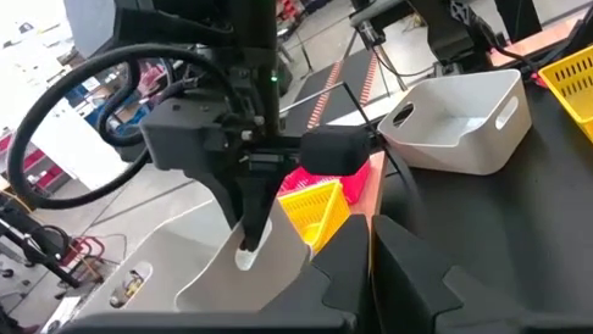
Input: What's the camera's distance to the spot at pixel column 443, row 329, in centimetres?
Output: 5.3 centimetres
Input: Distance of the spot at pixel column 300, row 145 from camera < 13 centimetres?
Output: No
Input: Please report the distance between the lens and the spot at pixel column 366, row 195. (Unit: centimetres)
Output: 57.1 centimetres
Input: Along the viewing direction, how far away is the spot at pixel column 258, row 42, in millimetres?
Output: 276 millimetres
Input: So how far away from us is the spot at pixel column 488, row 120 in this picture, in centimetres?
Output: 47.9 centimetres
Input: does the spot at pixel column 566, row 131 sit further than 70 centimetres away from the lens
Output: No
